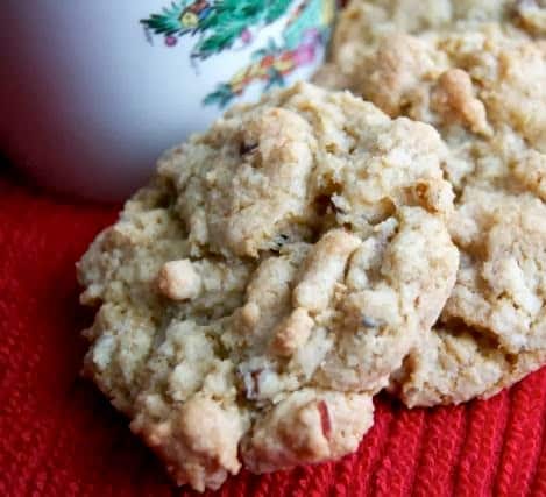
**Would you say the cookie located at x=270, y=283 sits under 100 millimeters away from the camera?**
no

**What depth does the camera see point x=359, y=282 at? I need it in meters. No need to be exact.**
around 0.23 meters

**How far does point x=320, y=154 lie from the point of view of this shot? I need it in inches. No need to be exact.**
around 10 inches

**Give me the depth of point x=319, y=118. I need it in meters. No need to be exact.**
around 0.25 meters

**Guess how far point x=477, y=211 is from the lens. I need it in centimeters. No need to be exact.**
around 24 centimeters

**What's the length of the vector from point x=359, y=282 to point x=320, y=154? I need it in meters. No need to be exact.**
around 0.03 meters

